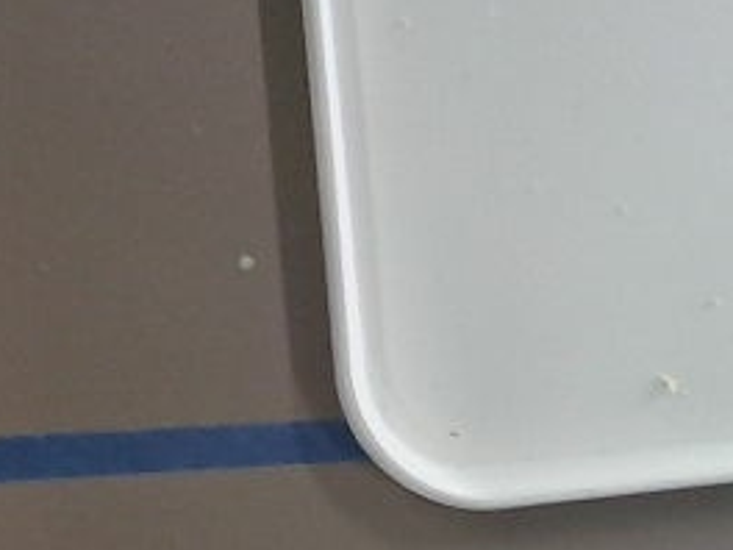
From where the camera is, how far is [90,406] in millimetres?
276

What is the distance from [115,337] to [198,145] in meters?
0.05

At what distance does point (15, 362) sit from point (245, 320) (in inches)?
2.03

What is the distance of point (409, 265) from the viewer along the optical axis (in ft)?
1.00

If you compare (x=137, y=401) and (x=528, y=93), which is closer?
(x=137, y=401)

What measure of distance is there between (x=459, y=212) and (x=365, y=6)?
5.4 centimetres

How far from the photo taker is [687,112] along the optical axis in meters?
0.34

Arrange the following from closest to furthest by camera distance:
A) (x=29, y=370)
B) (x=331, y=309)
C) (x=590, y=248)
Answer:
(x=29, y=370) → (x=331, y=309) → (x=590, y=248)

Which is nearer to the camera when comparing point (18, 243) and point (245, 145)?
point (18, 243)

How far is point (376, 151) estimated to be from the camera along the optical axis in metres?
0.31

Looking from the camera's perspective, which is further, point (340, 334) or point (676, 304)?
point (676, 304)

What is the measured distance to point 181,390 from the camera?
0.929ft

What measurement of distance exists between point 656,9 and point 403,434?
0.13 metres

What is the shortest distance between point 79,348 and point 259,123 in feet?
0.22

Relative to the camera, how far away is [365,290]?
0.30 m

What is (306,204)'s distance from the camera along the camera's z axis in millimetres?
301

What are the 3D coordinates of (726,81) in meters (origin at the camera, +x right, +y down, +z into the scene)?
(0.095, -0.050, 0.348)

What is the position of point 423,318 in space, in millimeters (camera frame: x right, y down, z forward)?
(13, 10, 305)

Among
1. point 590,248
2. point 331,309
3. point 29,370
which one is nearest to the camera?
point 29,370

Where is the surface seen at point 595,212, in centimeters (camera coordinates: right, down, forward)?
(5.7, -1.5, 32.6)

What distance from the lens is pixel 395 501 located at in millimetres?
294

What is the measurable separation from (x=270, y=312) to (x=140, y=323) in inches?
1.18

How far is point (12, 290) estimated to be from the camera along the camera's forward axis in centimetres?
27.5
